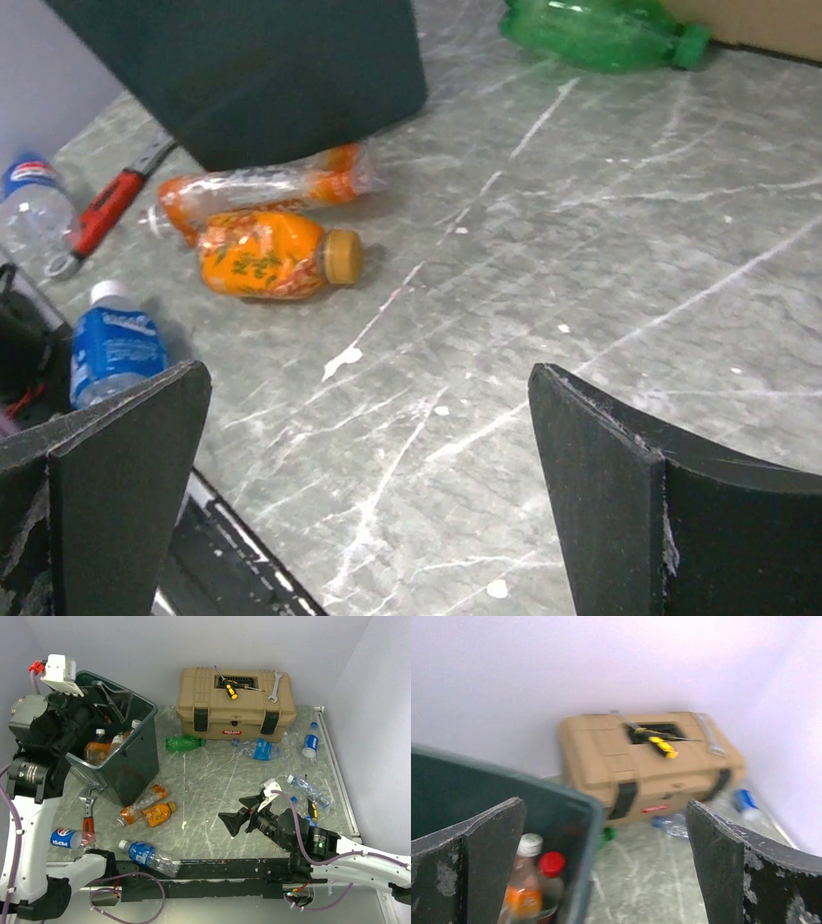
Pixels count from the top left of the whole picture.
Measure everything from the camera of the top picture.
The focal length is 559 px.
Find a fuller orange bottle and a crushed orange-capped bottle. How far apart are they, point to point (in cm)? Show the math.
Fuller orange bottle: at (266, 253), depth ≈ 40.3 cm
Crushed orange-capped bottle: at (260, 186), depth ≈ 42.6 cm
Offset in the image plane ≈ 5.4 cm
Depth offset = 42.6 − 40.3 = 2.3 cm
Straight-line distance = √(offset in the image plane² + depth offset²) = √(5.4² + 2.3²) = 5.9 cm
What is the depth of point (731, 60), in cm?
42.6
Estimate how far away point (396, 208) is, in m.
0.454
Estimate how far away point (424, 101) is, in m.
0.490
